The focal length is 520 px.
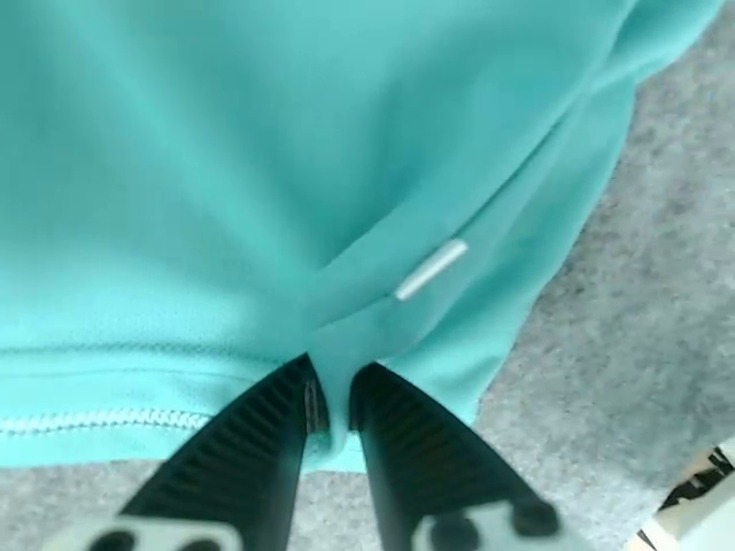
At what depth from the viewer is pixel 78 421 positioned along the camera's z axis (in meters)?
0.13

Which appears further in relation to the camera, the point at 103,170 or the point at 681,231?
the point at 681,231

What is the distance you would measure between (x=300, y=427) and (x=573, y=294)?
97 millimetres

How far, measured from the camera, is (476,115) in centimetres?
11.7

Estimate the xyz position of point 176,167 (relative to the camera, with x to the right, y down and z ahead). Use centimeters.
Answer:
(-4.1, -2.4, 11.3)

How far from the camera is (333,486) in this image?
0.18 m

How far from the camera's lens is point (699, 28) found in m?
0.12

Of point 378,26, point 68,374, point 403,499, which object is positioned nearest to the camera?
point 403,499

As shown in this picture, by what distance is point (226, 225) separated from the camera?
0.398ft

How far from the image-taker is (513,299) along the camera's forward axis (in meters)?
0.14

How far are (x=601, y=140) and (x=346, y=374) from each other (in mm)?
85

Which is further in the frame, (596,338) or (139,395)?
(596,338)

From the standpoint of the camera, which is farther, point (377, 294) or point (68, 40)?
point (377, 294)

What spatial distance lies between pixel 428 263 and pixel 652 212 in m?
0.07

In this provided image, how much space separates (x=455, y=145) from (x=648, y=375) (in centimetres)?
12.6

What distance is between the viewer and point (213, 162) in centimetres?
11.4

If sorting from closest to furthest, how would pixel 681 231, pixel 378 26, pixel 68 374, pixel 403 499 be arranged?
pixel 403 499, pixel 378 26, pixel 68 374, pixel 681 231

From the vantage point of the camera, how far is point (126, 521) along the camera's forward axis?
0.07 meters

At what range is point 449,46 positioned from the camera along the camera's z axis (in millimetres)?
111

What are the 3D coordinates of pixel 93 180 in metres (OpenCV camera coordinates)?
(-0.058, -0.020, 0.111)

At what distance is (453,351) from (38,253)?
10.5 centimetres

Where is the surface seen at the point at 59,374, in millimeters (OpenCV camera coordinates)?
(-75, 24, 128)

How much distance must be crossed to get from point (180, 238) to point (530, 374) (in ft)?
0.40
